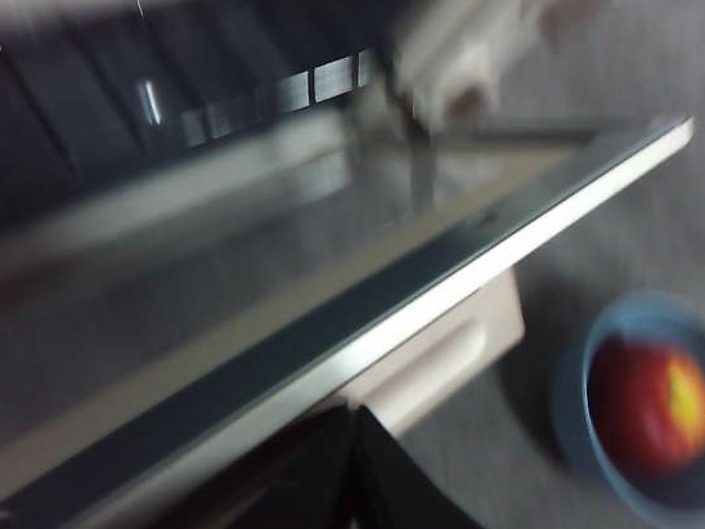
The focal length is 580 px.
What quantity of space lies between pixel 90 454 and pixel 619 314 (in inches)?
11.36

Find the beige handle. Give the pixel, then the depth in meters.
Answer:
(445, 357), 0.149 meters

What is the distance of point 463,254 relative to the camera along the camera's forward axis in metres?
0.134

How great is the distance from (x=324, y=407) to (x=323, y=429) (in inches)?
0.45

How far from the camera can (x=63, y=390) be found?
251 mm

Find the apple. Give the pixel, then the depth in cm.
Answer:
[652, 402], 30.0 cm

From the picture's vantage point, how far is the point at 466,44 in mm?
249

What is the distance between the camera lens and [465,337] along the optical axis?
15.2 centimetres

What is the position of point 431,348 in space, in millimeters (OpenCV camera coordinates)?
(20, 21, 147)

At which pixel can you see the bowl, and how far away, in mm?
[575, 424], 313 mm

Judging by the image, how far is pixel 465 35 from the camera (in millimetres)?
240

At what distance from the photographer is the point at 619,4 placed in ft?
1.639

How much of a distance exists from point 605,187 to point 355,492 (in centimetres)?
10.0

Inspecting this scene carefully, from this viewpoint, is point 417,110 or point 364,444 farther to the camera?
point 417,110

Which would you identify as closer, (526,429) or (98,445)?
(98,445)

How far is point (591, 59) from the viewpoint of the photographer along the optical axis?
1.514 ft

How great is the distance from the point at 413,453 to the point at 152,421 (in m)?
0.218

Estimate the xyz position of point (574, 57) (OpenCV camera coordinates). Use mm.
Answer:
(170, -158, 454)

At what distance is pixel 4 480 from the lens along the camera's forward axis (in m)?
0.102

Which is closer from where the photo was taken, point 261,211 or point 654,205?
point 261,211
